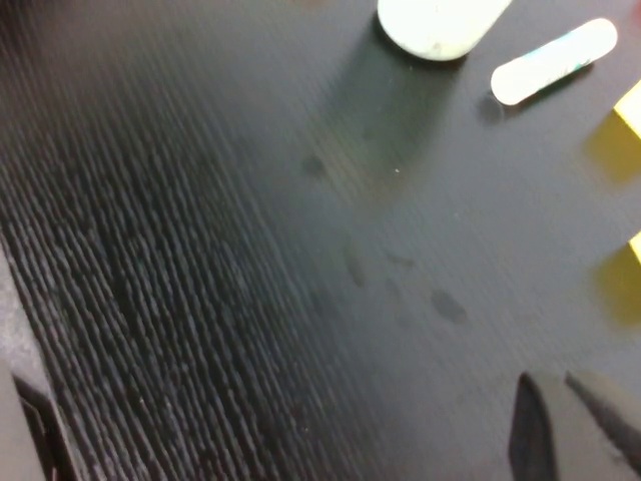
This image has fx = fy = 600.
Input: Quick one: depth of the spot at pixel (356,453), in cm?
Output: 23.2cm.
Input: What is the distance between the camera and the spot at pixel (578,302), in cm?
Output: Its depth is about 28.1cm.
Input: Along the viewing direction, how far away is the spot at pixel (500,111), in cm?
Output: Somewhere near 32.5cm.
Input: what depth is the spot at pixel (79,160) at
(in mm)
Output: Close to 261mm.
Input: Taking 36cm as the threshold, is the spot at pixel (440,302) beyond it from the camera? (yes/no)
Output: No
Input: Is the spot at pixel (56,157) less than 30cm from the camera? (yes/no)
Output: Yes
